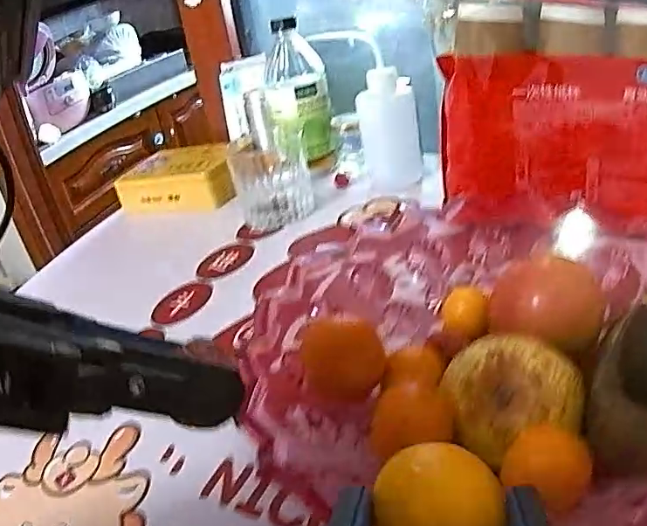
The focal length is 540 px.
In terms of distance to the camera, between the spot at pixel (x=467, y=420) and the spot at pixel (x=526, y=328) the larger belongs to the spot at pixel (x=526, y=328).
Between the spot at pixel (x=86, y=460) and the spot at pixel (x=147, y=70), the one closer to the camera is the spot at pixel (x=86, y=460).
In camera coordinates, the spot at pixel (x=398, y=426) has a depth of 0.225 meters.
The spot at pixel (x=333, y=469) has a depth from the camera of 0.220 meters.
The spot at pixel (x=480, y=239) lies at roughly 0.358 meters from the camera.
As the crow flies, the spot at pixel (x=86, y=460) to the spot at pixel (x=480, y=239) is 0.314 meters.
